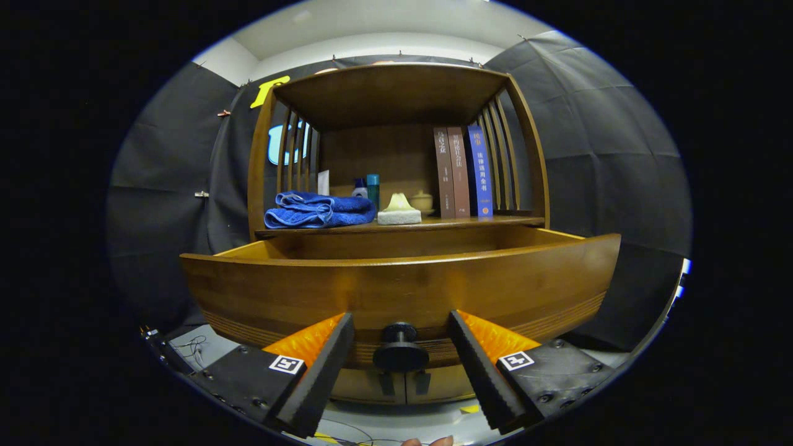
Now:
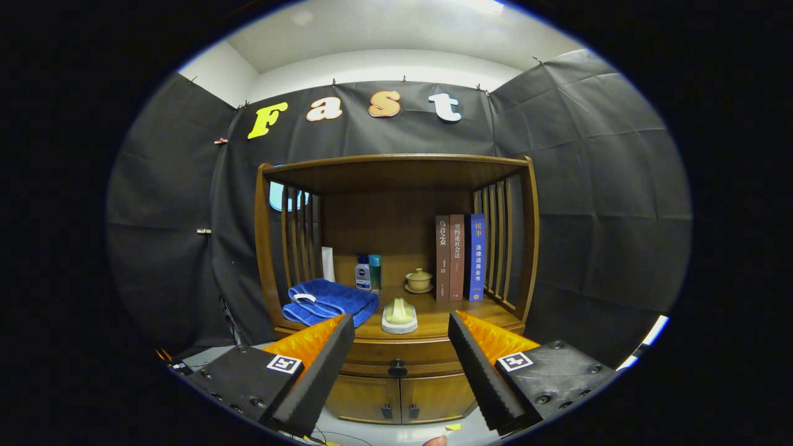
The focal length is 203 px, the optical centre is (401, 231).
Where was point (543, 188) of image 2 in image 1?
[539, 136]
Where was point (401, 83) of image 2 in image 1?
[398, 56]
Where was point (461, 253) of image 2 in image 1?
[462, 162]
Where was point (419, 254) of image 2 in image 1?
[419, 181]
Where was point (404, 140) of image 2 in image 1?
hidden
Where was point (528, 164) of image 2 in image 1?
[510, 76]
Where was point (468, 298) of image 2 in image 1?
[477, 213]
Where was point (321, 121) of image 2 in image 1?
hidden
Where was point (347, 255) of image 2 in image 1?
[345, 185]
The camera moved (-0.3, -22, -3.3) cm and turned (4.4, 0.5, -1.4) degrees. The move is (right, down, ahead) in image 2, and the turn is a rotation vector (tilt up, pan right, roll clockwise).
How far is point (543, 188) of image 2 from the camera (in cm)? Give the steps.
Match in image 1: (539, 136)
Lens distortion: too large to triangulate
Depth by eye: about 79.2 cm
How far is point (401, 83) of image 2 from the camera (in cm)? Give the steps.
Match in image 1: (398, 56)
Lens distortion: too large to triangulate
Depth by eye: about 103.8 cm
